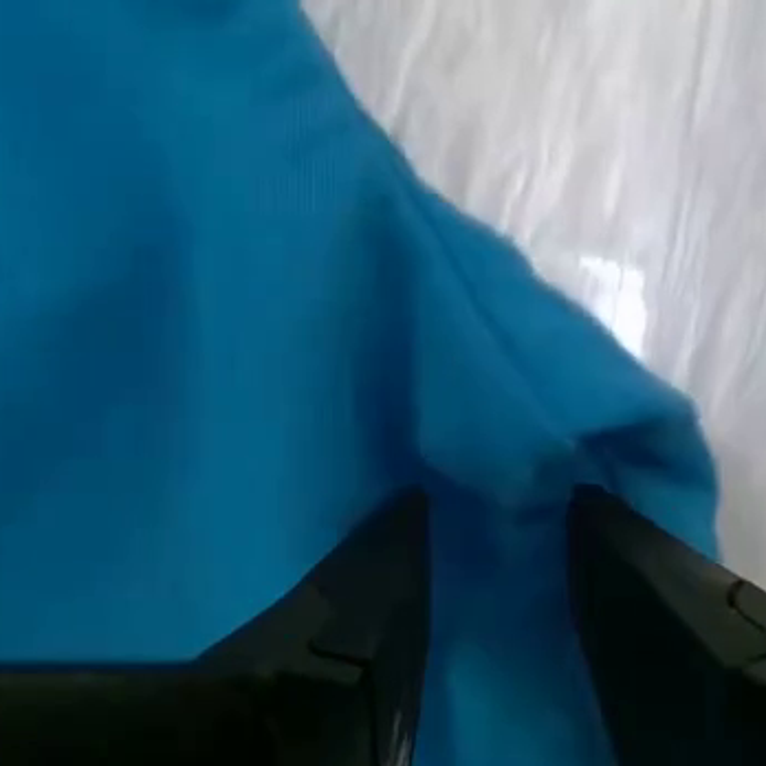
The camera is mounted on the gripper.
How much should the claw move across and up or down to aim at the blue cloth at (124, 326)? (Unit: centimetres)
left 6.3 and up 2.4
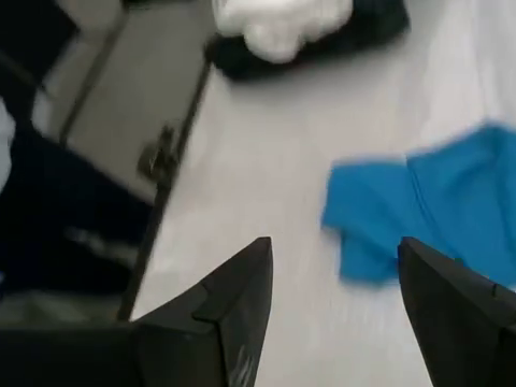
How much should the claw move across and up or down to aim at the white garment at (276, 25)? (Unit: centimetres)
left 4.5 and up 10.6
